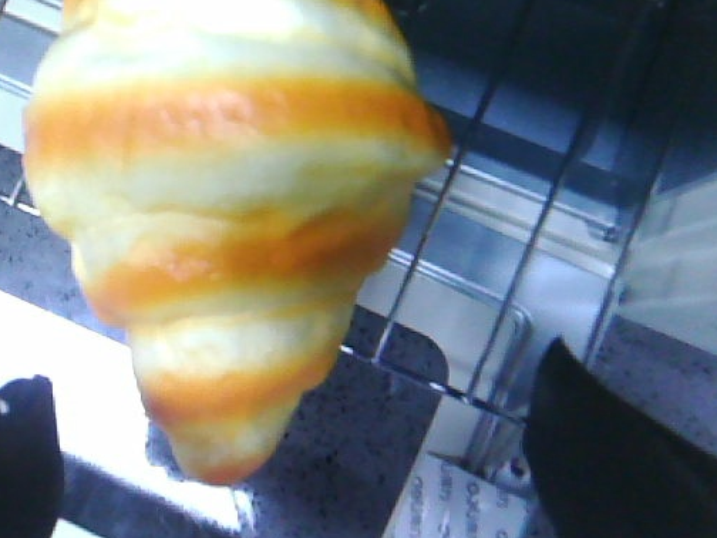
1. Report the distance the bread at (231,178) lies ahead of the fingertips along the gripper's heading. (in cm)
1.5 cm
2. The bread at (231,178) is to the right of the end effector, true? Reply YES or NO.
NO
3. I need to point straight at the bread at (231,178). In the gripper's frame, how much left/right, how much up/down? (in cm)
1.1 cm to the left, 3.8 cm up
